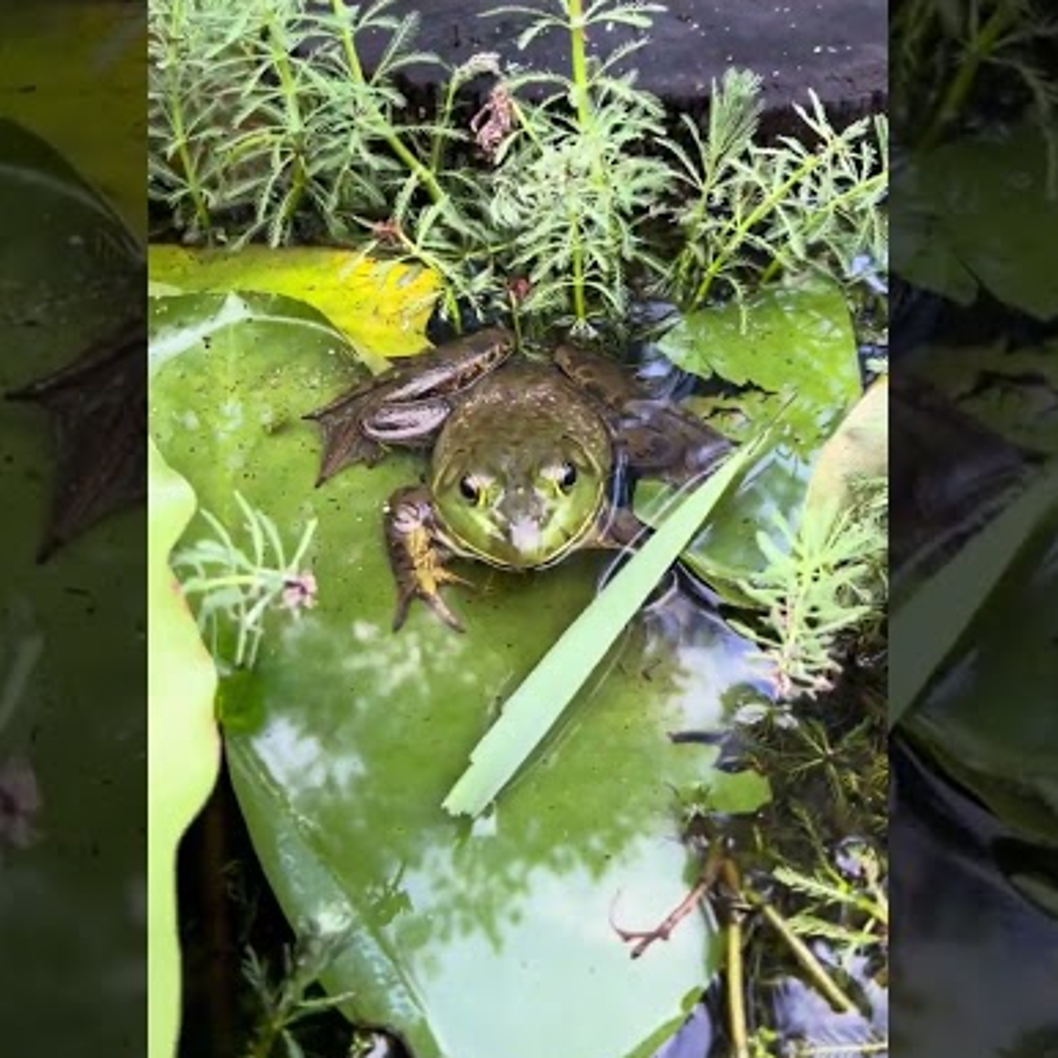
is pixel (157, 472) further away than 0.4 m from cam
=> Yes.
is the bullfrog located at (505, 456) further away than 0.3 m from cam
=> Yes.
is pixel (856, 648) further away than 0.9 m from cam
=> No.
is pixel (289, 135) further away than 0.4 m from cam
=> Yes.
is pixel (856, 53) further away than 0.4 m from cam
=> Yes.
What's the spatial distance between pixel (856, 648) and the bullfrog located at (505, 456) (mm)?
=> roughly 120 mm
